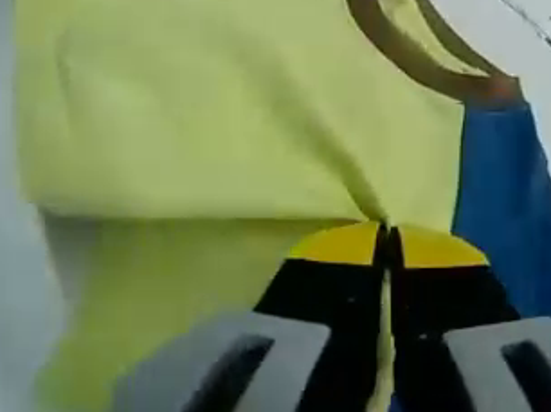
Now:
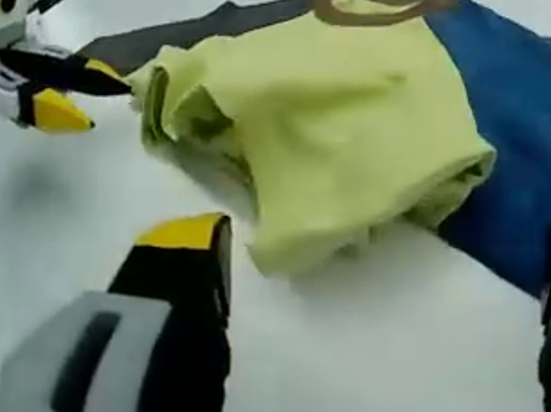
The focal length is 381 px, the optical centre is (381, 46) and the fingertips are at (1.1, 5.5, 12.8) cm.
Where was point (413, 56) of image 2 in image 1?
[413, 157]
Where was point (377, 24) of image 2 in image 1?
[405, 66]
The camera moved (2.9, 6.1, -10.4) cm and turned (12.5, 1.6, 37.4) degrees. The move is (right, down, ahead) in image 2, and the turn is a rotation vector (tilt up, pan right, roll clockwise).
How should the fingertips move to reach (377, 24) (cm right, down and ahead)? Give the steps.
Same point in image 1: (405, 66)
Lens distortion: small
With the camera's turn undone = (405, 66) rotated by (-12.5, -1.6, -37.4) degrees = (430, 129)
Disparity in y = 129 − 24 = 105 px
Pixels from centre = 129 − 46 = 83 px
Depth = (focal length × move down − pixels from centre × move ahead) ÷ disparity = (381 × 6.1 − 83 × (-10.4)) ÷ 105 = (2324.1 − (-863.2)) ÷ 105 = 3187.3 ÷ 105 = 30.4 cm
Right of the camera = (x − centre x) × depth ÷ focal length = (377 − 381) × 30.4 ÷ 381 = -0.3 cm
Down from the camera = (y − centre y) × depth ÷ focal length = (24 − 46) × 30.4 ÷ 381 = -1.8 cm
Offset = (right, down, depth) − fingertips = (-0.3, -1.8, 30.4) − (1.1, 5.5, 12.8) = (-1.4, -7.3, 17.6) cm
Between the fingers? no
